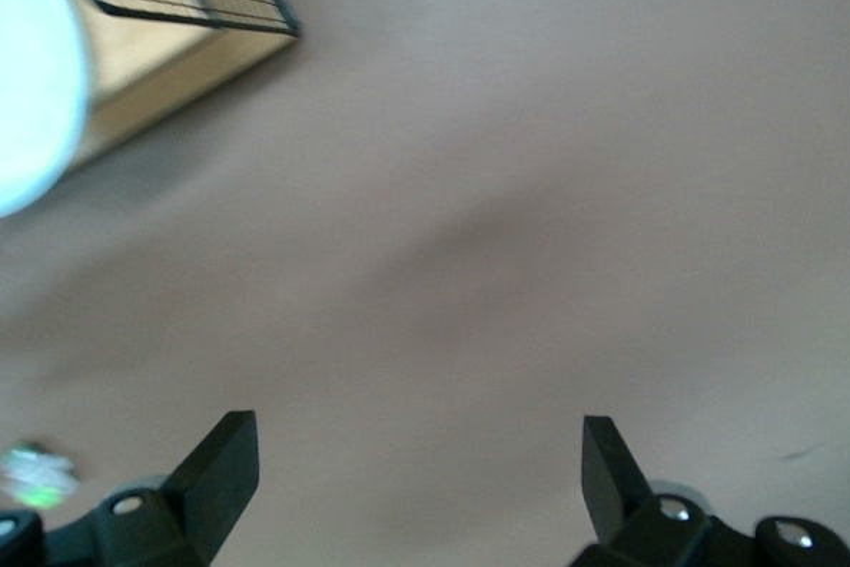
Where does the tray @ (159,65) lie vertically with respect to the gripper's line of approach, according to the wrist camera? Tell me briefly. About 131 mm up.
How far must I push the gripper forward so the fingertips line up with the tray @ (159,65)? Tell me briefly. That'd be 155 mm.
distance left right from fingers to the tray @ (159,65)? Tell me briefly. Maybe 153 mm to the left.
